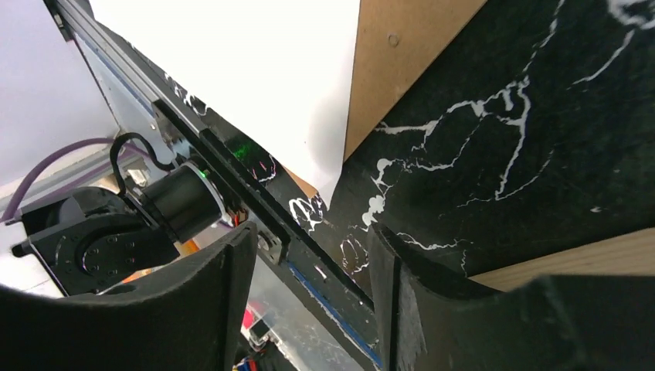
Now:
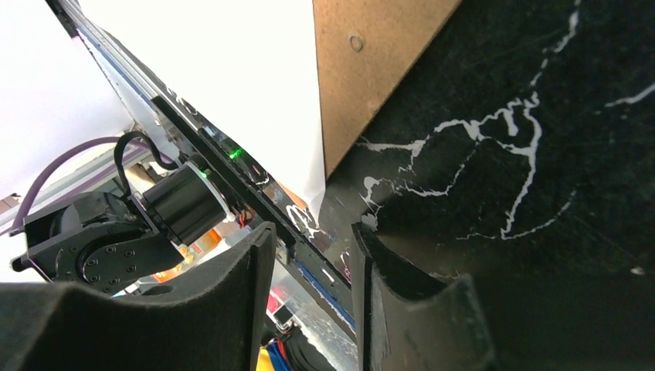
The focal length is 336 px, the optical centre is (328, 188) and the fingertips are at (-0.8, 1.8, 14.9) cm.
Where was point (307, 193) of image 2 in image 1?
[320, 180]
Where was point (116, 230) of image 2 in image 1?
[117, 222]
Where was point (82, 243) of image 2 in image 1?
[83, 233]
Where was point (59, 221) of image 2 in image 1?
[57, 212]
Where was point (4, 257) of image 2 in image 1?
[3, 243]
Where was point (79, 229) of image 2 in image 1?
[81, 219]
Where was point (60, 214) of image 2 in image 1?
[58, 206]
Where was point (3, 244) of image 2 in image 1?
[4, 230]
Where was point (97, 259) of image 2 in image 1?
[98, 248]
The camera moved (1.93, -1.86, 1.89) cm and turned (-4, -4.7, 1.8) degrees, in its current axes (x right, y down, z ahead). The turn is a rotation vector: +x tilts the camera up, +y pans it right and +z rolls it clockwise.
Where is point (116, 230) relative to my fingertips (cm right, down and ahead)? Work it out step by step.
Same point in image 1: (117, 222)
Lens distortion: small
With the camera's turn undone = (117, 222) rotated by (4, 4.7, -1.8) degrees = (155, 203)
Disparity in x = 155 - 116 = 39 px
Pixels from centre = 155 - 328 = -173 px
Depth = (focal length × move right - pixels from centre × move ahead) / disparity = (336 × 1.93 - (-173) × 1.89) / 39 = (648.48 - (-326.97)) / 39 = 975.45 / 39 = 25.0 cm
Right of the camera ≈ -16.0 cm
Down from the camera ≈ 3.1 cm
Offset = (right, down, depth) - fingertips = (-16.0, 3.1, 25.0) - (-0.8, 1.8, 14.9) = (-15.2, 1.3, 10.1) cm
Between the fingers? no
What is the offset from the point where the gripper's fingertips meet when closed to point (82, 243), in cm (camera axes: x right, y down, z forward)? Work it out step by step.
Same point in image 1: (83, 233)
Lens distortion: small
With the camera's turn undone = (83, 233) rotated by (4, 4.7, -1.8) degrees = (126, 214)
Disparity in x = 126 - 82 = 44 px
Pixels from centre = 126 - 328 = -202 px
Depth = (focal length × move right - pixels from centre × move ahead) / disparity = (336 × 1.93 - (-202) × 1.89) / 44 = (648.48 - (-381.78)) / 44 = 1030.26 / 44 = 23.4 cm
Right of the camera ≈ -17.4 cm
Down from the camera ≈ 3.9 cm
Offset = (right, down, depth) - fingertips = (-17.4, 3.9, 23.4) - (-0.8, 1.8, 14.9) = (-16.6, 2.1, 8.5) cm
Between the fingers? no
